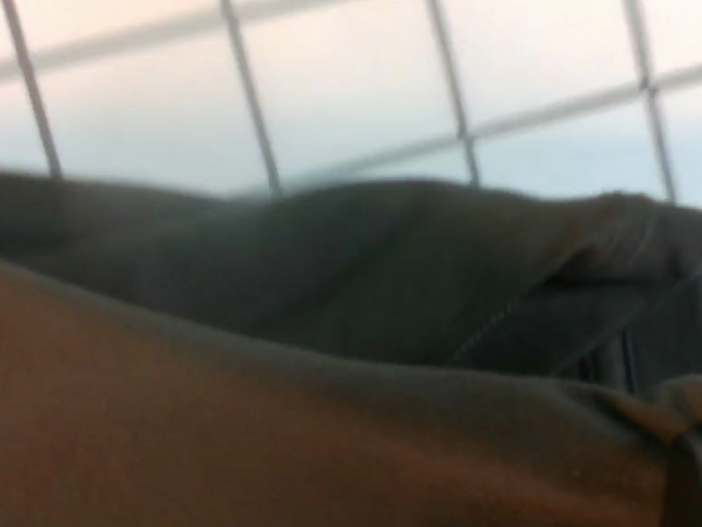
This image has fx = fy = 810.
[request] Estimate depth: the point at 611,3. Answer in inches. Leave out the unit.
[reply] 7.6
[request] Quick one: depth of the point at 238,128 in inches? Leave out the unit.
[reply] 7.7
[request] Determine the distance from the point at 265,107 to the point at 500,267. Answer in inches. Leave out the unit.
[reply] 2.6
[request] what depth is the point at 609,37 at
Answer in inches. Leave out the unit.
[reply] 7.6
